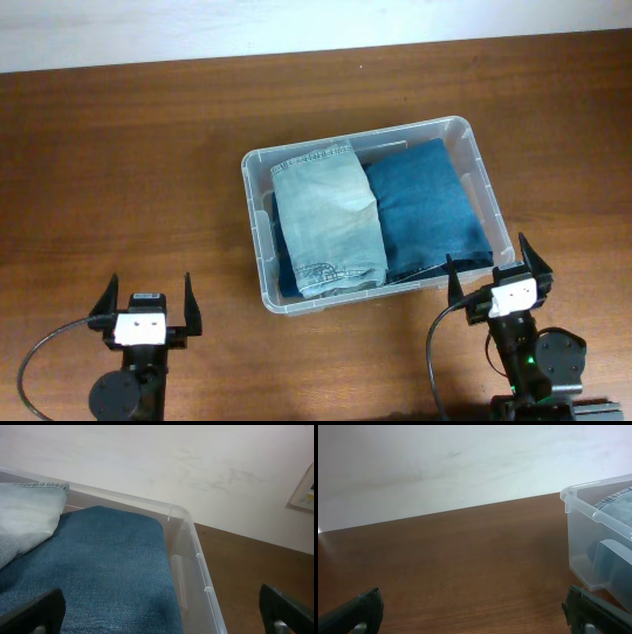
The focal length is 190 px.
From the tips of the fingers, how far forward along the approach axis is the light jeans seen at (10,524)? 12.6 centimeters
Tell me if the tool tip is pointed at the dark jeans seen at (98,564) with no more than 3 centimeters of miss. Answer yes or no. no
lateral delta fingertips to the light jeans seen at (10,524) 16.7 centimeters left
